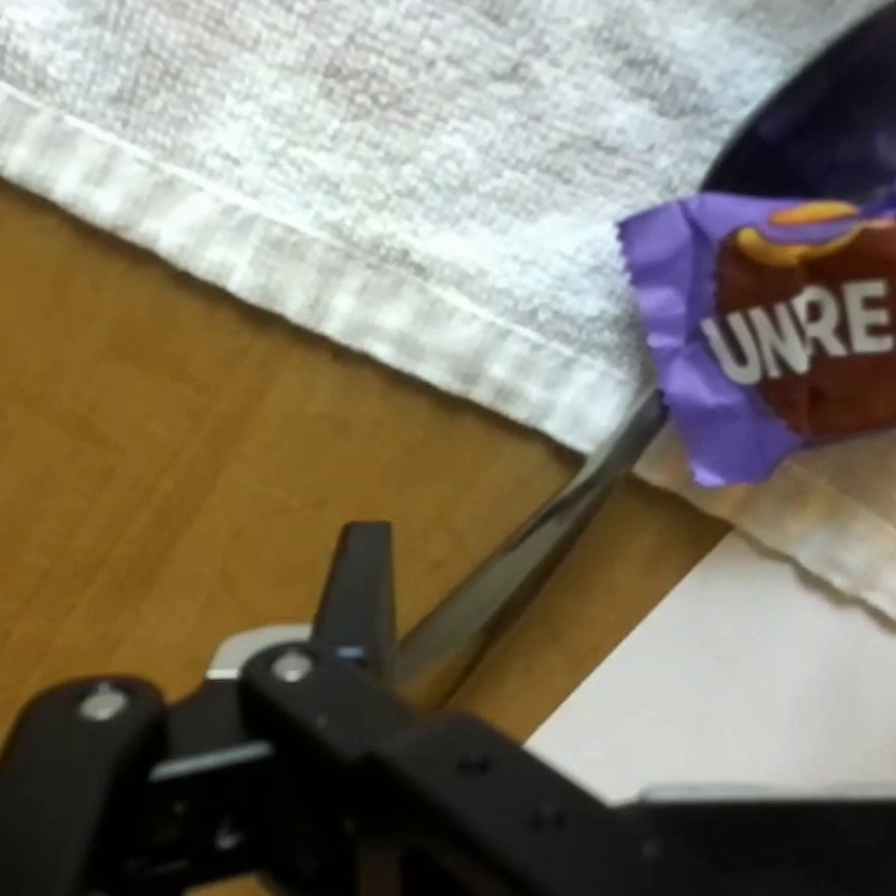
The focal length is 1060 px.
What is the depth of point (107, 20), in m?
0.169
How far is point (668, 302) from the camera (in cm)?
16.3
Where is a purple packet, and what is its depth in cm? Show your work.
Location: (821, 303)
Opposite edges: (809, 198), (877, 428)
Size in pixels = sqrt((877 - 809)^2 + (428 - 198)^2) = 240 px
True size ≈ 3.4 cm
Depth = focal length * true size / size in pixels = 1060 * 3.4 / 240 = 15.0 cm
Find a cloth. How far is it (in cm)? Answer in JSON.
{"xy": [359, 94], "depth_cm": 17.3}
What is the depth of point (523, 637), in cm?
20.6
